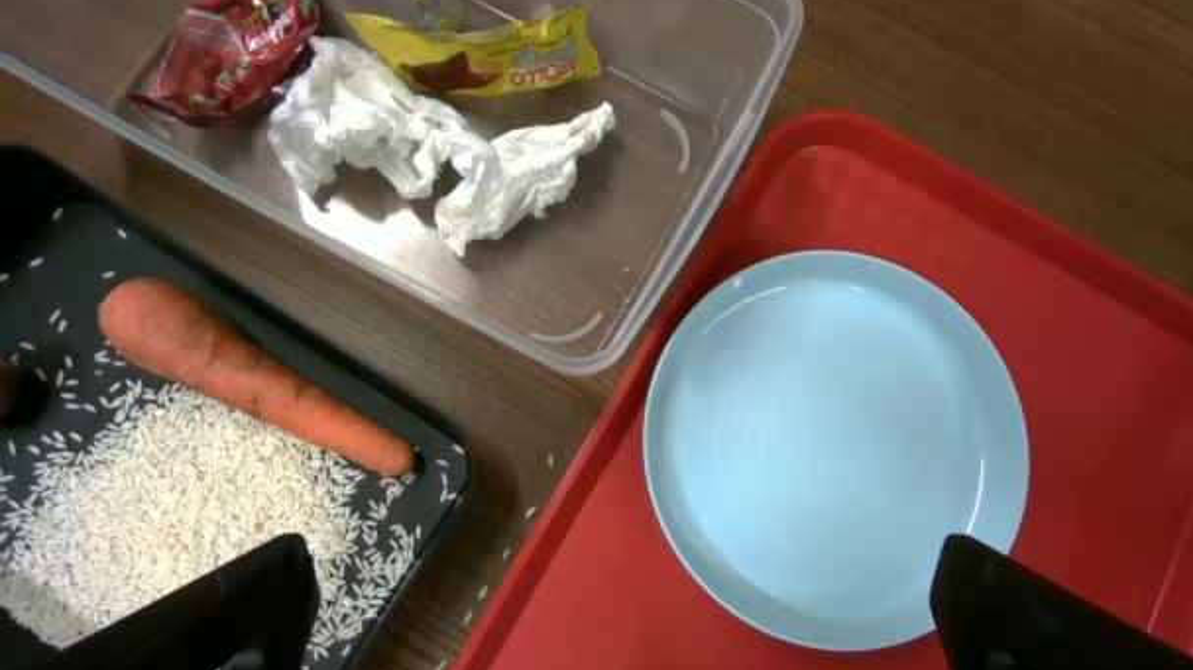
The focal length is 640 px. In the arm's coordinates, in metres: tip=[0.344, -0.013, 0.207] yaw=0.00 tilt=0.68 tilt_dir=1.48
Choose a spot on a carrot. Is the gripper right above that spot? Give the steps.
Carrot: pixel (168, 333)
Where the gripper would land: (593, 512)
Error right in the image ≈ -0.188 m
Error up in the image ≈ 0.075 m
Image right, in the arm's axes = (cos(yaw), sin(yaw)) = (cos(0.00), sin(0.00)) = (1.000, 0.000)
Image up, in the arm's axes = (-sin(yaw), cos(yaw)) = (0.000, 1.000)
Move = error right × image right + error up × image up = -0.188 × (1.000, 0.000) + 0.075 × (0.000, 1.000) = (-0.188, 0.075) m
Target = tip + move = (0.344, -0.013) + (-0.188, 0.075) = (0.156, 0.062) m
Length of the move = √((-0.188)² + 0.075²) = 0.202 m
Lined up (within 0.02 m)? 0.202 ≥ 0.02, so no
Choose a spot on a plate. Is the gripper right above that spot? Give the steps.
Plate: pixel (836, 439)
Where the gripper would land: (593, 512)
Error right in the image ≈ 0.120 m
Error up in the image ≈ 0.036 m
Image right, in the arm's axes = (cos(yaw), sin(yaw)) = (cos(0.00), sin(0.00)) = (1.000, 0.000)
Image up, in the arm's axes = (-sin(yaw), cos(yaw)) = (0.000, 1.000)
Move = error right × image right + error up × image up = 0.120 × (1.000, 0.000) + 0.036 × (0.000, 1.000) = (0.120, 0.036) m
Target = tip + move = (0.344, -0.013) + (0.120, 0.036) = (0.464, 0.023) m
Length of the move = √(0.120² + 0.036²) = 0.125 m
Lined up (within 0.02 m)? 0.125 ≥ 0.02, so no
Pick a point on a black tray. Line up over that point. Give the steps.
Black tray: pixel (71, 230)
Where the gripper would land: (593, 512)
Error right in the image ≈ -0.264 m
Error up in the image ≈ 0.134 m
Image right, in the arm's axes = (cos(yaw), sin(yaw)) = (cos(0.00), sin(0.00)) = (1.000, 0.000)
Image up, in the arm's axes = (-sin(yaw), cos(yaw)) = (0.000, 1.000)
Move = error right × image right + error up × image up = -0.264 × (1.000, 0.000) + 0.134 × (0.000, 1.000) = (-0.264, 0.134) m
Target = tip + move = (0.344, -0.013) + (-0.264, 0.134) = (0.080, 0.121) m
Length of the move = √((-0.264)² + 0.134²) = 0.296 m
Lined up to begin with (within 0.02 m)? 0.296 ≥ 0.02, so no
